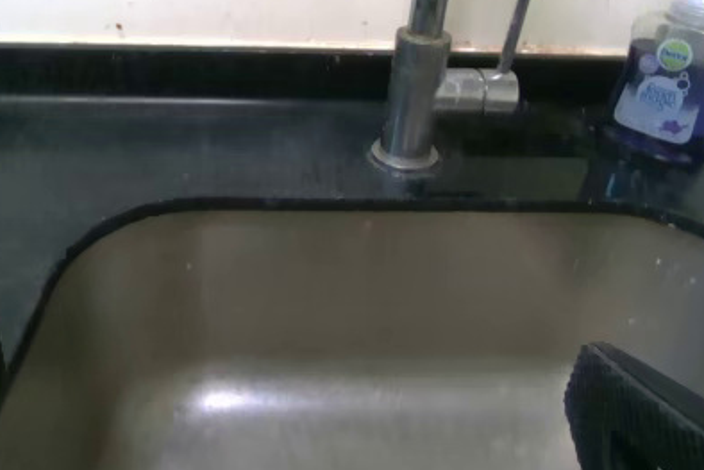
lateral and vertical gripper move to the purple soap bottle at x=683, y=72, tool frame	Right: 27.7 centimeters, then down: 6.7 centimeters
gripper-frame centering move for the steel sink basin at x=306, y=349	Right: 1.1 centimeters, then down: 27.3 centimeters
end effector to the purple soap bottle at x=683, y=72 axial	32.9 centimeters
